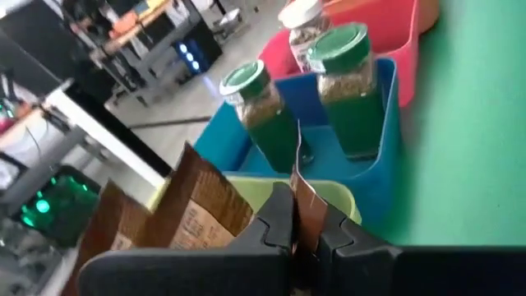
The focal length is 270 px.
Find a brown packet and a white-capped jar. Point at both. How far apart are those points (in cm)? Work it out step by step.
Brown packet: pixel (311, 204), depth ≈ 8.2 cm
White-capped jar: pixel (302, 16), depth ≈ 26.8 cm
Offset across the image ≈ 15.3 cm
Depth offset = 26.8 - 8.2 = 18.6 cm
Distance = sqrt(offset across the image^2 + depth offset^2) = sqrt(15.3^2 + 18.6^2) = 24.1 cm
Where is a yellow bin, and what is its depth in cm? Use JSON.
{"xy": [255, 187], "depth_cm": 19.9}
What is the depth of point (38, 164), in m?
2.053
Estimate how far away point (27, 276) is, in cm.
209.5
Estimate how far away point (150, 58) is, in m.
3.276
